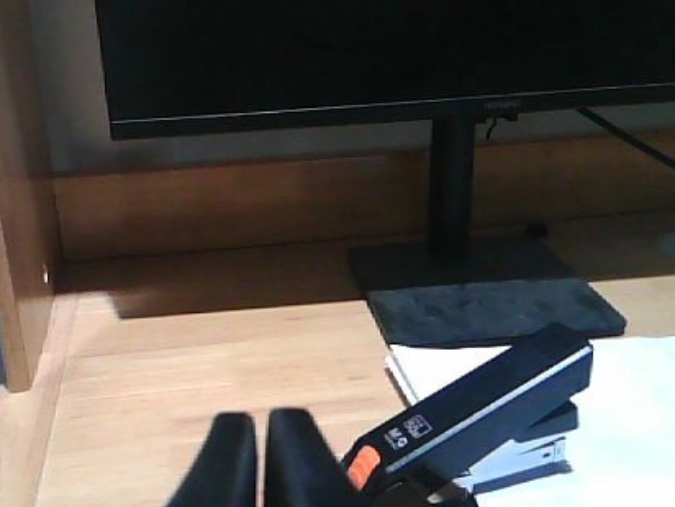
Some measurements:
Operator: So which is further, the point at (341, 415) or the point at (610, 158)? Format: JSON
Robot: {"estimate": "point at (610, 158)"}
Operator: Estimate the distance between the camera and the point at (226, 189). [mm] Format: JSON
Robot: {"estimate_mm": 714}
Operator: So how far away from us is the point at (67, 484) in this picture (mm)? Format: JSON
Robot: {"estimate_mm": 432}
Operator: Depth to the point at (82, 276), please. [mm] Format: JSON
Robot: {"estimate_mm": 679}
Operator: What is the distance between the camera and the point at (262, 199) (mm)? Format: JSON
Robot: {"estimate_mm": 723}
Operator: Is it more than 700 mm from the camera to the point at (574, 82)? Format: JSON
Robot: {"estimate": false}
